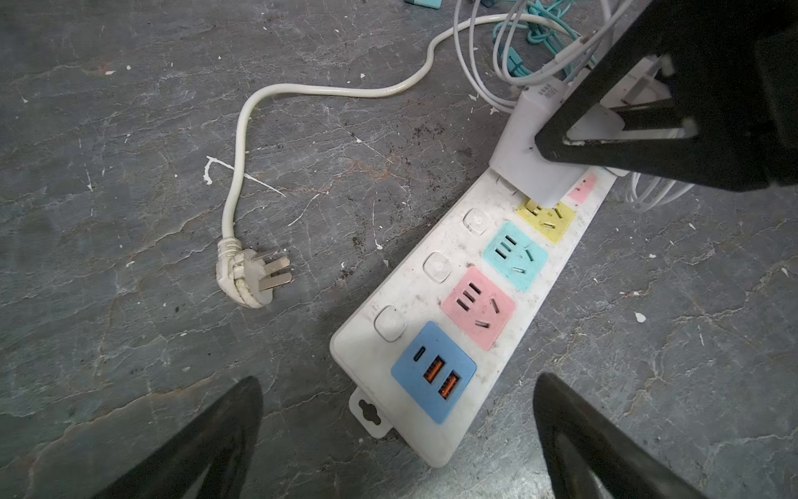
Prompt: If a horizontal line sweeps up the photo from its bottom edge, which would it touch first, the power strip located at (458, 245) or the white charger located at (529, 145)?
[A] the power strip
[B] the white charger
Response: [A] the power strip

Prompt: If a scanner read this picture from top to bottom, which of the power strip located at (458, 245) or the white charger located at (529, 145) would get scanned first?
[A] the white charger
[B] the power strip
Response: [A] the white charger

